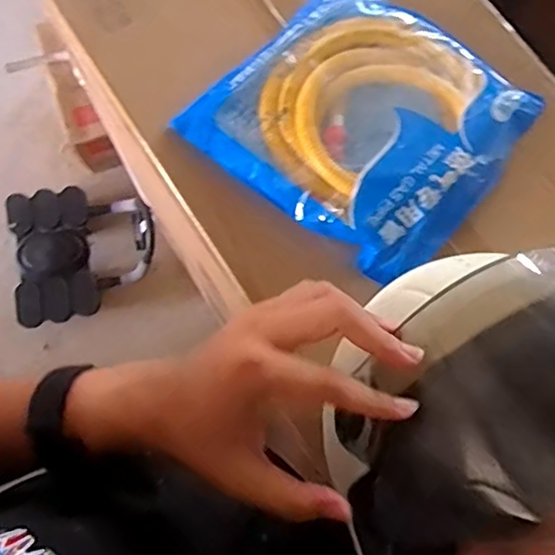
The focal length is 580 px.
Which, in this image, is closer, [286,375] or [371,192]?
[286,375]

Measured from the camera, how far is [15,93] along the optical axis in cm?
169.4

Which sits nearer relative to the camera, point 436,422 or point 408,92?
point 436,422

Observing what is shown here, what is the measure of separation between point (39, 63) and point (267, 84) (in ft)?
4.072

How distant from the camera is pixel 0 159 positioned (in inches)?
66.21

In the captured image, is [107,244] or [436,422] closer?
[436,422]

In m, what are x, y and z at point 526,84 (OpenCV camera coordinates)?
(0.267, -0.208, 0.625)

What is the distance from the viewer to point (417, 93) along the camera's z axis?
593 millimetres

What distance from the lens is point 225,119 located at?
0.585 m

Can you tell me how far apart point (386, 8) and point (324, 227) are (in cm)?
25.2

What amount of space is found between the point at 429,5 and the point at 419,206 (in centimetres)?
27.5

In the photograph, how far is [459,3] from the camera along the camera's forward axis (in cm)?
66.0

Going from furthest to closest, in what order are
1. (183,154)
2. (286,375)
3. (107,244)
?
1. (107,244)
2. (183,154)
3. (286,375)

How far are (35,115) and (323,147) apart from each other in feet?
4.848

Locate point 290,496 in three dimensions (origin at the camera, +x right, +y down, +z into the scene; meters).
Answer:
(0.007, 0.117, 0.316)

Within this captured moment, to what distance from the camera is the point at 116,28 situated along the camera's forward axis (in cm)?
62.3

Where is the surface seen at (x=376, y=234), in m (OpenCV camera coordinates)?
(0.094, -0.041, 0.555)

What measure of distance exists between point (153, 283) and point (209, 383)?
4.473ft

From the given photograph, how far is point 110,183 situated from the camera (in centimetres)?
162.5

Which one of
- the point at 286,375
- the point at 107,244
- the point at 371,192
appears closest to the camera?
the point at 286,375

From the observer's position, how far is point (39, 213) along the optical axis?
1.536m

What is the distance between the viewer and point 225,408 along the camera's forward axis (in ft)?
1.054

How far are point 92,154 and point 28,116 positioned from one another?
35.7cm
